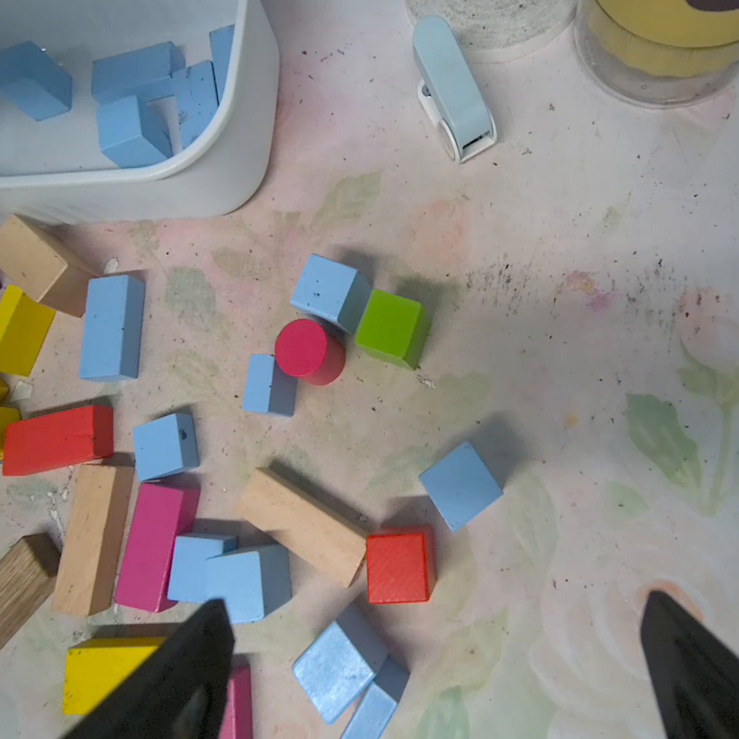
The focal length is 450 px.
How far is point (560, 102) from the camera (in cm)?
28.2
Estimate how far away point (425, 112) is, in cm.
29.5
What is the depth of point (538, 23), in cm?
28.6
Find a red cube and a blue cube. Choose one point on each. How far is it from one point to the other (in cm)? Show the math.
Red cube: at (400, 549), depth ~ 21.4 cm
Blue cube: at (30, 77), depth ~ 30.4 cm
Difference across the image ~ 36.9 cm
Depth difference = 30.4 - 21.4 = 9.0 cm
Straight-line distance = sqrt(difference across the image**2 + depth difference**2) = sqrt(36.9**2 + 9.0**2) = 38.0 cm
